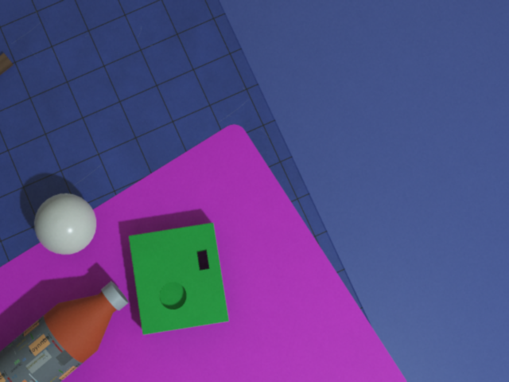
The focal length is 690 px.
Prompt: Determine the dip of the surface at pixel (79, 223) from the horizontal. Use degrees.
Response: ~38°

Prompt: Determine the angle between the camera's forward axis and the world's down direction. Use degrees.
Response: ~8°

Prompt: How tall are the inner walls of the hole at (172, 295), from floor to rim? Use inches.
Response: ~0.3 in

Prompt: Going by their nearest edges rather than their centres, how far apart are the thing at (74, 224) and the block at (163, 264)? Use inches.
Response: ~1.5 in

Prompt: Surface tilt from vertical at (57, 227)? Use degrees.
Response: ~80°

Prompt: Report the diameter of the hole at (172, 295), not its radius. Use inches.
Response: ~1.2 in

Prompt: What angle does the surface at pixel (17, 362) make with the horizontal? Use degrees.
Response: ~18°

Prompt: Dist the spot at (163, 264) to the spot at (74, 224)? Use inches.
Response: ~4.2 in

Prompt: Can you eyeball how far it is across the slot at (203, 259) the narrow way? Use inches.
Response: ~0.4 in

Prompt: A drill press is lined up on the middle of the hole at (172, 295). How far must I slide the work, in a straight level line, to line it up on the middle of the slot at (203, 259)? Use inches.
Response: ~2.0 in

